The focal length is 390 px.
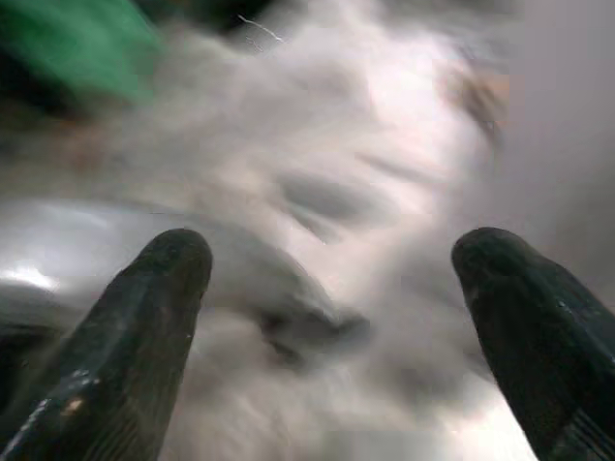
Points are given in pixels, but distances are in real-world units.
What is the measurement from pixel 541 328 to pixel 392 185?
2.906 feet

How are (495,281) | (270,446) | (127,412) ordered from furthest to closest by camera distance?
(270,446) → (495,281) → (127,412)

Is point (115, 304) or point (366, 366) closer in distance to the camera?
point (115, 304)

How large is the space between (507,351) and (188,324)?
66mm

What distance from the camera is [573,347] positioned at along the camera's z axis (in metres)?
0.06

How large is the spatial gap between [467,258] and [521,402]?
0.109 ft

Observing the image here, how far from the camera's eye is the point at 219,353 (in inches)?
34.71

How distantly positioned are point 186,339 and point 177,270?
0.02 m

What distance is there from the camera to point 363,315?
82.3 centimetres

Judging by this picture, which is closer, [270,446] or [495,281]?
[495,281]

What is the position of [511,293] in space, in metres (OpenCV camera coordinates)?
(0.040, 0.012, 0.076)

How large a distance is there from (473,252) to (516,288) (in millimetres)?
19

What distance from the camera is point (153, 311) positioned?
0.07 m

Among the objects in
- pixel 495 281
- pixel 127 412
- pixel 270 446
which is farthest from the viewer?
pixel 270 446

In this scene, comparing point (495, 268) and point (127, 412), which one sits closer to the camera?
point (127, 412)

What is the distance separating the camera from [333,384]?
80.0cm

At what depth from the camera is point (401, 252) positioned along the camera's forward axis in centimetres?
84.9

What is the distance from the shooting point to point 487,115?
3.054 ft

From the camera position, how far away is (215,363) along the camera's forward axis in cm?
87.6

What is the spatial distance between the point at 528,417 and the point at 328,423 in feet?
2.59

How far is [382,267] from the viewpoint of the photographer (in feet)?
2.78

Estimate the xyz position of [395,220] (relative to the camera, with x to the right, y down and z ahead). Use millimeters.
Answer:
(198, -23, 885)

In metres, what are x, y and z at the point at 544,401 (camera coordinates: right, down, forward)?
(0.041, 0.030, 0.068)
